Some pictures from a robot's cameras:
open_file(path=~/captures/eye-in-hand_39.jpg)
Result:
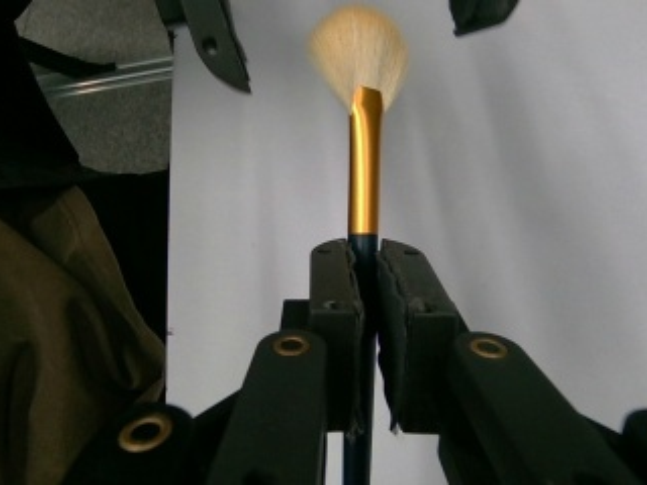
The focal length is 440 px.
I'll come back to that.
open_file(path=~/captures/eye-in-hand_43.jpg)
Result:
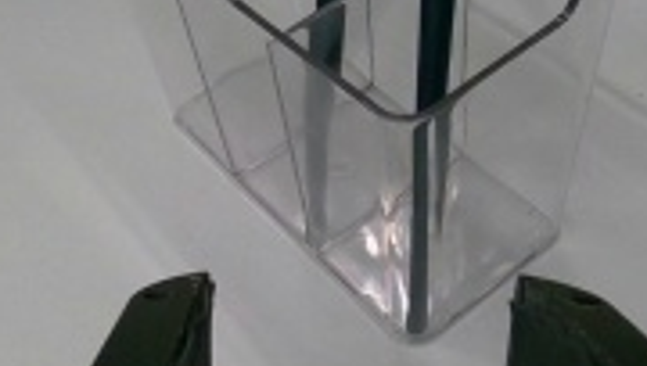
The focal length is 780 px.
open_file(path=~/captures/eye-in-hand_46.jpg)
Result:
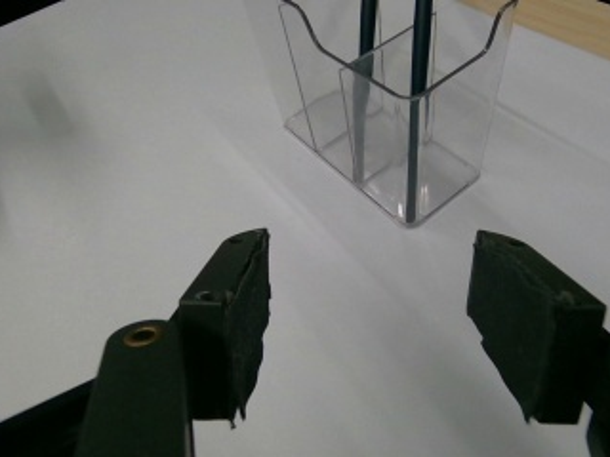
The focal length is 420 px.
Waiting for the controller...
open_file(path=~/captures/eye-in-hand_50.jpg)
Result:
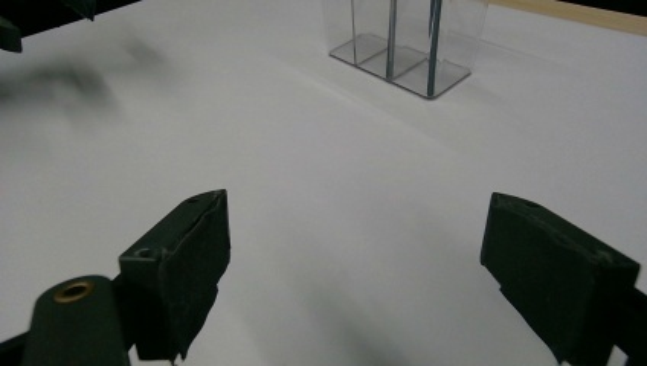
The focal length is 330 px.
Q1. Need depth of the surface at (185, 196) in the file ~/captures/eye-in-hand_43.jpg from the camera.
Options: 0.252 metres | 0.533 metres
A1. 0.252 metres

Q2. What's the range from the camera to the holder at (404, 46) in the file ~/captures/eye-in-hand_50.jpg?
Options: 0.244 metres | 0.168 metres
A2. 0.244 metres

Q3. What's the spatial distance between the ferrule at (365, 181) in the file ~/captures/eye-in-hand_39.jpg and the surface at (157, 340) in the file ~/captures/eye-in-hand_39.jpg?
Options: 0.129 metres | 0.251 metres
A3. 0.251 metres

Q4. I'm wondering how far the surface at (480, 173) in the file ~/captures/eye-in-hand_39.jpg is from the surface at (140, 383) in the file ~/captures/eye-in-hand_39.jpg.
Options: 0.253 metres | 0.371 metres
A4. 0.253 metres

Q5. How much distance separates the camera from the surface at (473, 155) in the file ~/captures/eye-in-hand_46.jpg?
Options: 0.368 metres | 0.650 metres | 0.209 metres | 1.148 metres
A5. 0.209 metres

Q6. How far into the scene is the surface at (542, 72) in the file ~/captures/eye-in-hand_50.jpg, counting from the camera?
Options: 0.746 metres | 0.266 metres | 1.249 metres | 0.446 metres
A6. 0.266 metres

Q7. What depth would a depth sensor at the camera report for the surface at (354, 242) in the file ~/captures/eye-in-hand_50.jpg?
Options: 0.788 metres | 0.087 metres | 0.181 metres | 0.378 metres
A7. 0.181 metres

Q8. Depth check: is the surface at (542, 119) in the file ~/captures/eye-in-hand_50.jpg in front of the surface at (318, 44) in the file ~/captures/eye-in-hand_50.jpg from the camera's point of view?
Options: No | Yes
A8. Yes

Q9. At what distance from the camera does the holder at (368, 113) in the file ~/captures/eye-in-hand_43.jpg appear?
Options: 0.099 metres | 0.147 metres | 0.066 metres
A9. 0.147 metres

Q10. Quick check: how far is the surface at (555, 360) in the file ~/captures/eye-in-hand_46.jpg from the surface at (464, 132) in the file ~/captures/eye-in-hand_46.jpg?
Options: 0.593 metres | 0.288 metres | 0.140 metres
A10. 0.140 metres

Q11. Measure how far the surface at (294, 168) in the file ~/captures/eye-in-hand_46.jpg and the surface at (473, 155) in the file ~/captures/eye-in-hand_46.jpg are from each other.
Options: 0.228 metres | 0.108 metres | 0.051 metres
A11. 0.108 metres

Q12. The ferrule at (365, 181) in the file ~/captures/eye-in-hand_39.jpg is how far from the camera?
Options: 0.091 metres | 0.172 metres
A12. 0.091 metres

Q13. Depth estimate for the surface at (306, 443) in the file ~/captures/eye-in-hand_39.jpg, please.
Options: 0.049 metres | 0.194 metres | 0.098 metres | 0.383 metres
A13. 0.049 metres

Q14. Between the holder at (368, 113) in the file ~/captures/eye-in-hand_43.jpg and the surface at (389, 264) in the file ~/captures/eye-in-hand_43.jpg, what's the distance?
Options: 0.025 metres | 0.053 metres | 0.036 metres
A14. 0.053 metres

